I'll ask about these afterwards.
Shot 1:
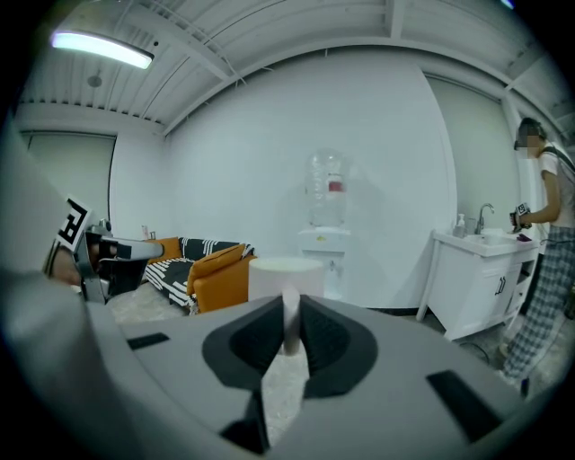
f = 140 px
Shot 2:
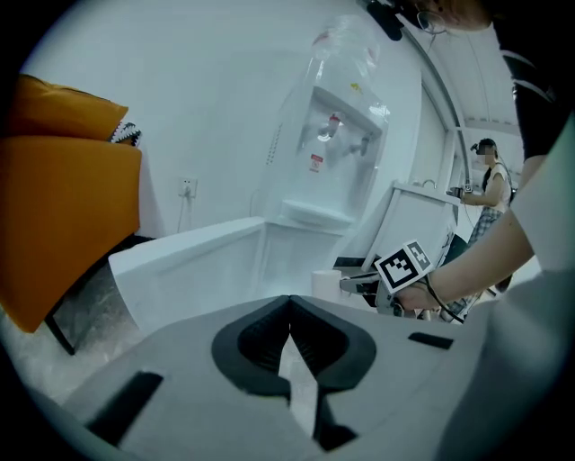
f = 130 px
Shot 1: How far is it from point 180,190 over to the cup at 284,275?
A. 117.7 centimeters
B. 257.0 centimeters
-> B
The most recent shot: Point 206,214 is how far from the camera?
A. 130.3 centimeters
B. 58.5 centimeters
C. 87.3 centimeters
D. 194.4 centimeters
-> B
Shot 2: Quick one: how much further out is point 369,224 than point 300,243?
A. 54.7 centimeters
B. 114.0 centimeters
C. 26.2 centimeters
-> A
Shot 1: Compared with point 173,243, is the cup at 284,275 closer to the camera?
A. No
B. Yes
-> B
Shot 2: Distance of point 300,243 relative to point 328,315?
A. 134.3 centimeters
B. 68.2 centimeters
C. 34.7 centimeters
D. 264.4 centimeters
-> C
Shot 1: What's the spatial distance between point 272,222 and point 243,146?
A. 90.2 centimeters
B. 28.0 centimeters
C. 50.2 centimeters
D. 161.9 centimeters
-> A
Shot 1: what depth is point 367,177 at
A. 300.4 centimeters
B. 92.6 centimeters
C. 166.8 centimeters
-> B
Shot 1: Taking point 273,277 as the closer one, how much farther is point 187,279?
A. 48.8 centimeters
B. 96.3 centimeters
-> B
